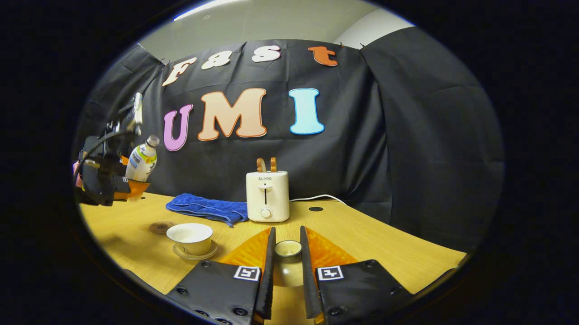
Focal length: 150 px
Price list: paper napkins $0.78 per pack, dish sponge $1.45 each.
If you measured from the camera, would the surface at (317, 267) or the surface at (313, 175) be closer?
the surface at (317, 267)
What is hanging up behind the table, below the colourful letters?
A black cloth backdrop
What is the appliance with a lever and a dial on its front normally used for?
It is used for toasting slices of bread.
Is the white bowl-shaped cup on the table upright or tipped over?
Upright
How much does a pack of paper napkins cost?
A pack of paper napkins costs $0.78.
Of the point seen at (288, 248) and the surface at (380, 174), which one is farther from the camera?
the surface at (380, 174)
